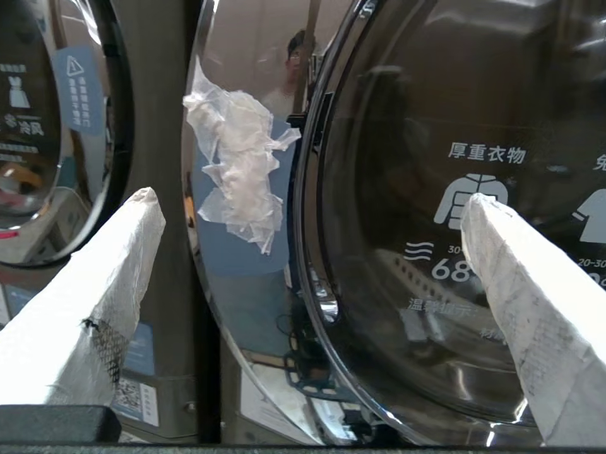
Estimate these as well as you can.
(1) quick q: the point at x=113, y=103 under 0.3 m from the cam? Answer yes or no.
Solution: no
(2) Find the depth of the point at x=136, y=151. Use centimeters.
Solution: roughly 48.3 cm
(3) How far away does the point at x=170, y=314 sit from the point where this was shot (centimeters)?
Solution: roughly 56.5 cm
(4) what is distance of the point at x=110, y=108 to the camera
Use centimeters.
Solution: roughly 44.9 cm
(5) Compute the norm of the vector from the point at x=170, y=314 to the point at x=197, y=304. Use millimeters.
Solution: roughly 40 mm
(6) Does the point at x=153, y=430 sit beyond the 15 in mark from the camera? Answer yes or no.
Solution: yes
